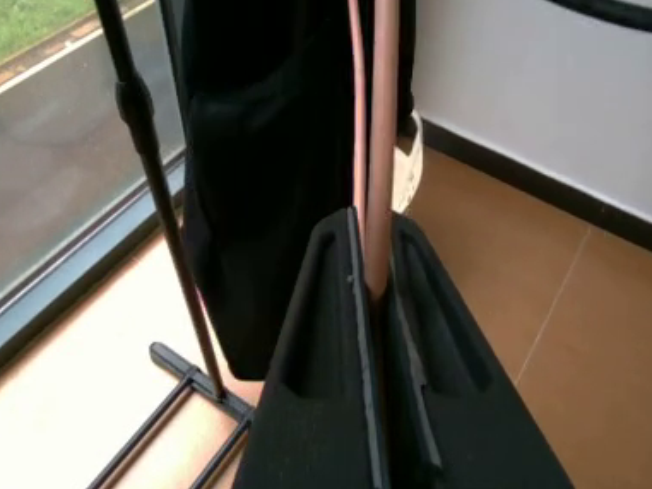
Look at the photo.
The distance between the lens and the spot at x=84, y=192 is 4.6 ft.
From the camera's viewpoint, the farther of the spot at x=531, y=310 and the spot at x=182, y=421 is the spot at x=531, y=310.
Comparing the spot at x=47, y=185 and the spot at x=438, y=60, the smaller distance from the camera belongs to the spot at x=47, y=185.
The spot at x=565, y=284 is at a depth of 4.7 ft.
